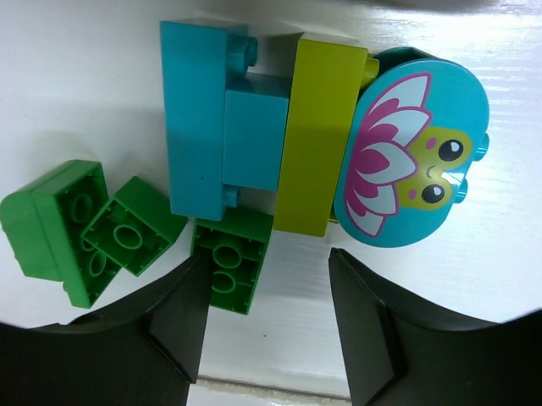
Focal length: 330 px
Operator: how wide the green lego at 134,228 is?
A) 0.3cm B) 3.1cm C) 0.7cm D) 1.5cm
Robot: B)
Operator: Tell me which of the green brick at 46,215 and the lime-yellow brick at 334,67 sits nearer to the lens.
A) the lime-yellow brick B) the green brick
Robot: A)
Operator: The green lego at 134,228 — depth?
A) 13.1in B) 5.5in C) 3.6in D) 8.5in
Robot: B)
